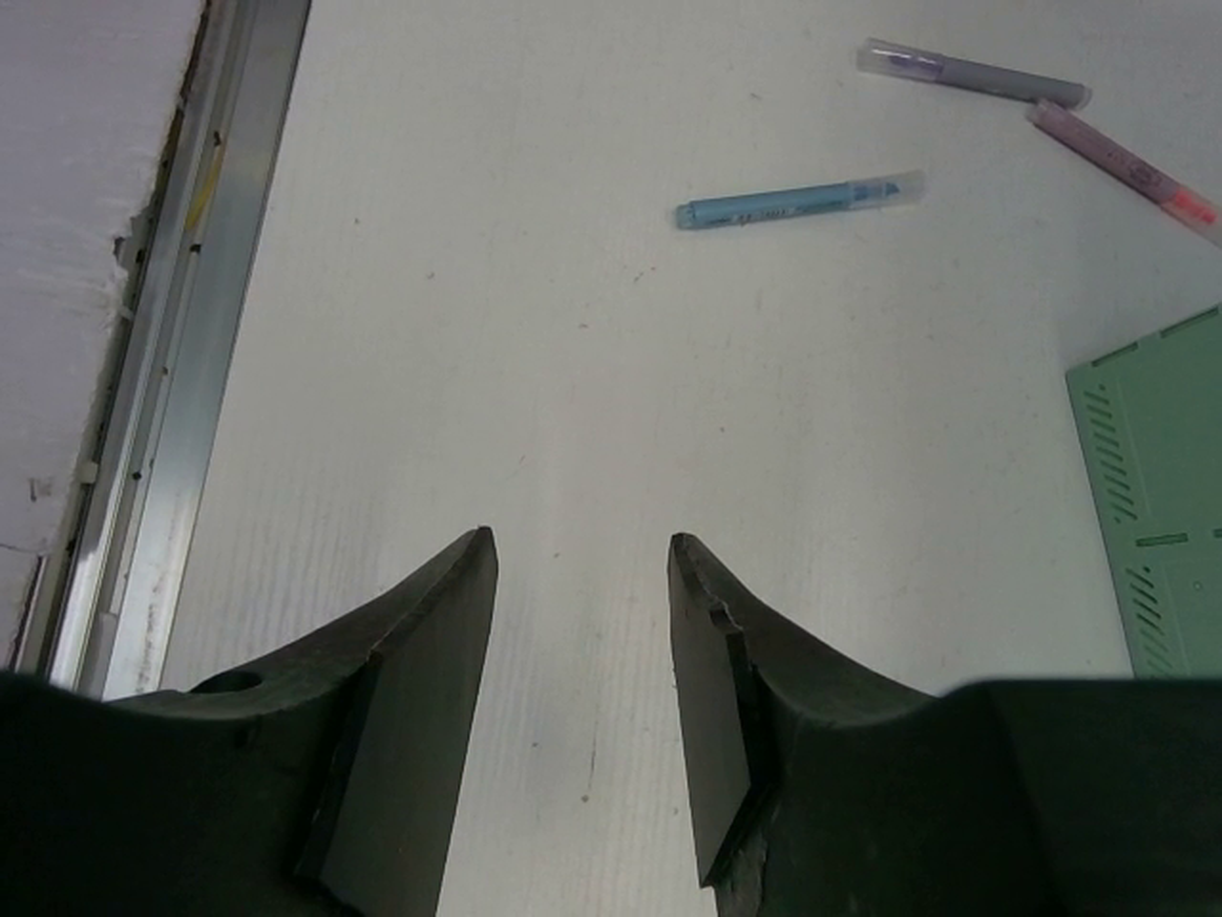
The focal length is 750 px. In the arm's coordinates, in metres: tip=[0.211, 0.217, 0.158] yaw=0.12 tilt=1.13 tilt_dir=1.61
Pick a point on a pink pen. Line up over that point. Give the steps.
Pink pen: pixel (1131, 176)
Where the gripper would land: (525, 599)
Error right in the image ~ 0.288 m
Error up in the image ~ 0.210 m
Image right, in the arm's axes = (cos(yaw), sin(yaw)) = (cos(0.12), sin(0.12)) = (0.993, 0.120)
Image up, in the arm's axes = (-sin(yaw), cos(yaw)) = (-0.120, 0.993)
Move = error right * image right + error up * image up = 0.288 * (0.993, 0.120) + 0.210 * (-0.120, 0.993) = (0.261, 0.243) m
Goal = tip + move = (0.211, 0.217) + (0.261, 0.243) = (0.472, 0.460) m
Length of the move = sqrt(0.261**2 + 0.243**2) = 0.357 m
Lined up to begin with (within 0.02 m)? 0.357 >= 0.02, so no
